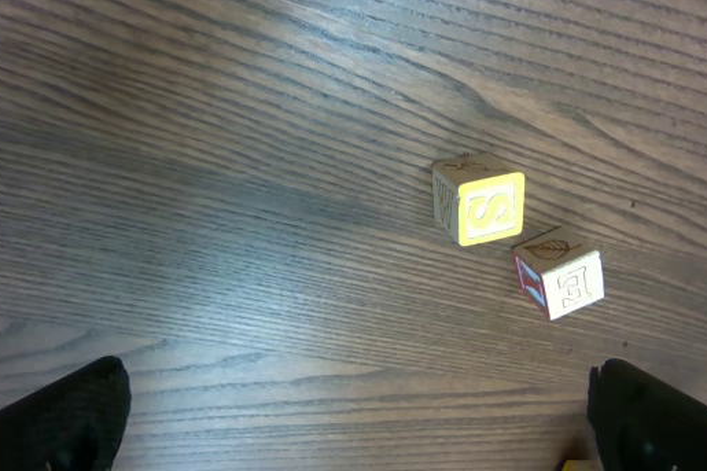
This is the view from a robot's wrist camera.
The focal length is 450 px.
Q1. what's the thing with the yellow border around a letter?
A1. it's a wooden alphabet block with an s on it.

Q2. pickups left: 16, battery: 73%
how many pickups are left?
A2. there are 16 pickups left.

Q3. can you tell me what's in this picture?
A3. two wooden letter blocks sit on a dark wood-grain surface, with black gripper fingers at the bottom corners and a bit of something yellow at the bottom edge.

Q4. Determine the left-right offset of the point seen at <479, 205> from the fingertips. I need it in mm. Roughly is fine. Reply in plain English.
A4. 53 mm to the right to line up with the point seen at <479, 205>.

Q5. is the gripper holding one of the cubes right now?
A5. no, the cubes are resting on the surface away from the fingers.

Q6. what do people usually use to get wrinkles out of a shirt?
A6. an iron

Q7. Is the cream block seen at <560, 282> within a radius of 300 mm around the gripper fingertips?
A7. yes

